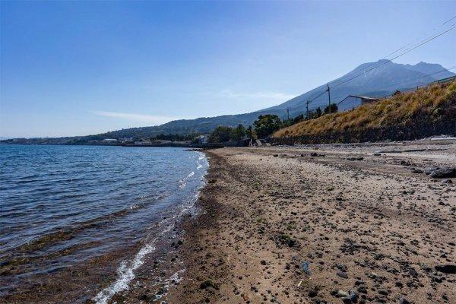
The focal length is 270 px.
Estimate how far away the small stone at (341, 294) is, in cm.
473.8
